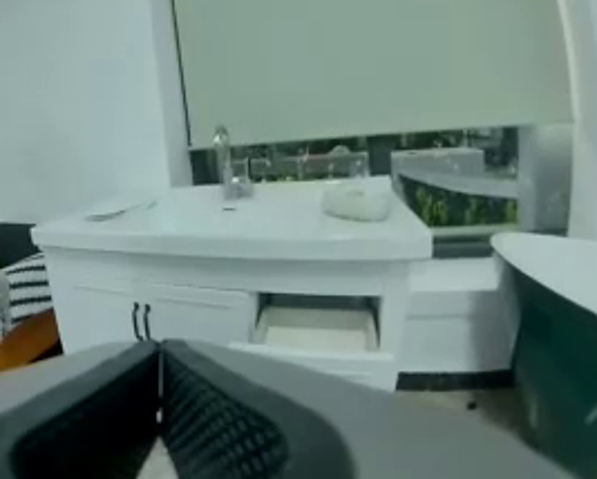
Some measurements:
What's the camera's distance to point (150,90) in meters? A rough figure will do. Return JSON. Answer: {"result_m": 1.09}
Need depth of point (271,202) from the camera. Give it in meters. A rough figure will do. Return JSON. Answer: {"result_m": 1.11}
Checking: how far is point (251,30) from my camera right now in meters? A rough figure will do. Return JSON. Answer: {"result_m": 1.16}
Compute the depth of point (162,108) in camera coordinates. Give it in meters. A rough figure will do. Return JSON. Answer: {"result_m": 1.12}
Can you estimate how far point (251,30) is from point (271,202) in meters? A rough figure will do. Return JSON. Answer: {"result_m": 0.69}
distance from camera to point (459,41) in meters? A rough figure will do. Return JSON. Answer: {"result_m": 1.15}
